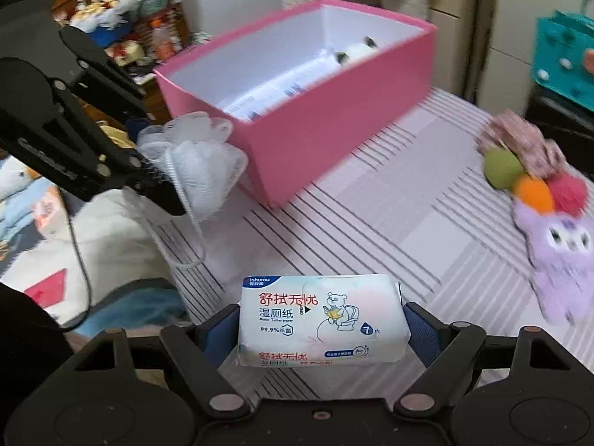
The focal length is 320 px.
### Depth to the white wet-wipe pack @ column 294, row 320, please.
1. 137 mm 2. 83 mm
1

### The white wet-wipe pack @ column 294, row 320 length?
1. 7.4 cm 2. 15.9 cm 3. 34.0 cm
1

